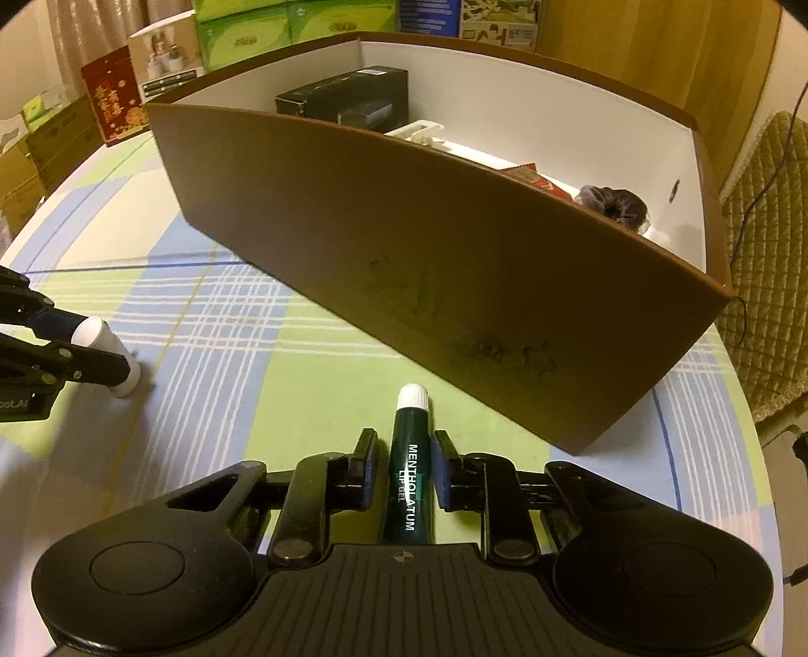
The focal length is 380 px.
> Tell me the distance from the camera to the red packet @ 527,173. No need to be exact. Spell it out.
eleven inches
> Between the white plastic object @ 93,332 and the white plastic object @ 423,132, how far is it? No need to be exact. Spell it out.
twelve inches
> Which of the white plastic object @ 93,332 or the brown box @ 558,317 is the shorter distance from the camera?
the brown box
